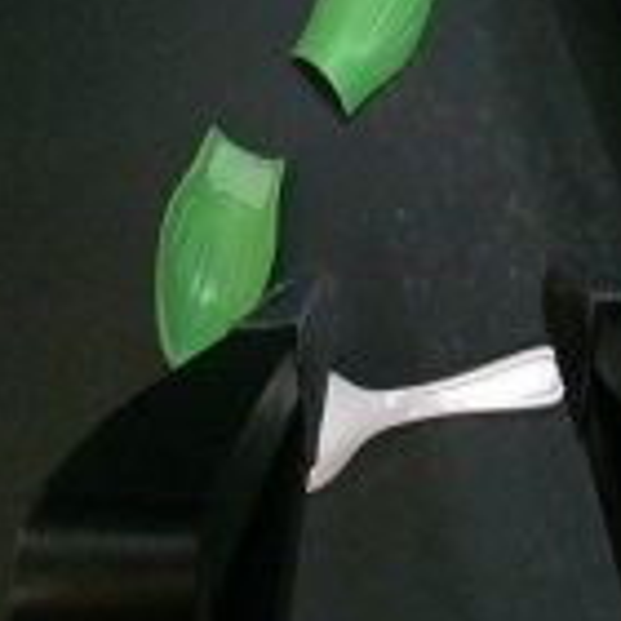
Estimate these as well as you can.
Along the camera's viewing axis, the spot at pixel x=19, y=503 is 21.5 cm out.
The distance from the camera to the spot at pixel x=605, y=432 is 11.6 cm.
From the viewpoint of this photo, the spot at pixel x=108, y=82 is 22.0 cm away.
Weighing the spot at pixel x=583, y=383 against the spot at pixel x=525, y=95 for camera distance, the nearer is the spot at pixel x=583, y=383.
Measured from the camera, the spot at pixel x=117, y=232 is 21.7 cm away.
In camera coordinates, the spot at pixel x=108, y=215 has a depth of 21.7 cm.
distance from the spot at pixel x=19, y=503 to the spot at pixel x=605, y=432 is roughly 16.6 cm
